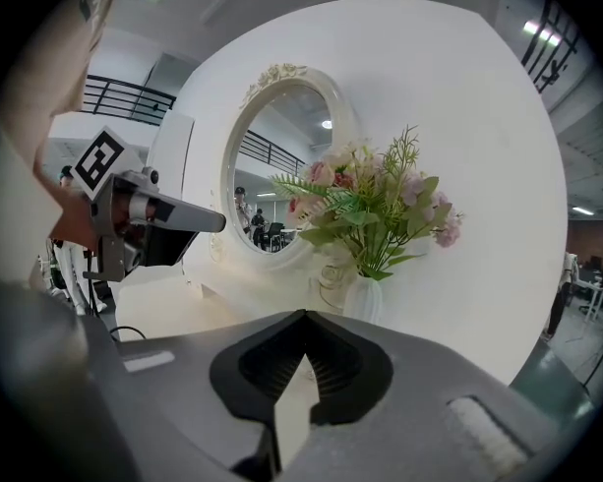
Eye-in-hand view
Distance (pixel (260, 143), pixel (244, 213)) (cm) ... 27
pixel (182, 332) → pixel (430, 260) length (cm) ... 59
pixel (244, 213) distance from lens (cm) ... 54
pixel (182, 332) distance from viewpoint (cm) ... 30
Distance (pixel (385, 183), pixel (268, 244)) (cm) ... 38
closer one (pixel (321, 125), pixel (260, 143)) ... pixel (321, 125)
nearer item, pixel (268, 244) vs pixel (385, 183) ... pixel (385, 183)
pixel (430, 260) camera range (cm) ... 22
